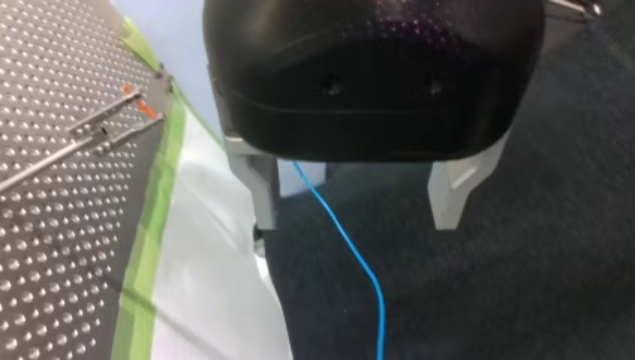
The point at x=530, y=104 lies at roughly 84 cm from the camera.
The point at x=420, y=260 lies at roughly 81 cm from the camera.
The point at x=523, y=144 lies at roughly 82 cm from the camera.
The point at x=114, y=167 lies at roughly 54 cm from the camera.
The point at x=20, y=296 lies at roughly 36 cm from the camera.
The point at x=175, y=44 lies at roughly 88 cm from the camera.
